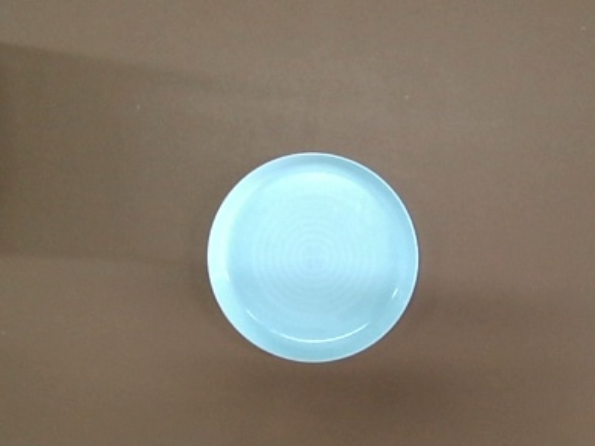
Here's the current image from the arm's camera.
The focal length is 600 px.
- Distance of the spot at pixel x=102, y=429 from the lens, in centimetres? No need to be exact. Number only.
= 57
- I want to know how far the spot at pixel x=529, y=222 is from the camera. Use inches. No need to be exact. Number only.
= 20
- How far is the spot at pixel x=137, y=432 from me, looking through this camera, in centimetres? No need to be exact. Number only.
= 57
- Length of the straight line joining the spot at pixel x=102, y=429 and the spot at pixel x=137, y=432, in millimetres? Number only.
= 34
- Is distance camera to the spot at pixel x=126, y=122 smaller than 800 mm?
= Yes.
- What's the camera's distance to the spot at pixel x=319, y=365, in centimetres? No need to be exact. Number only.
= 54
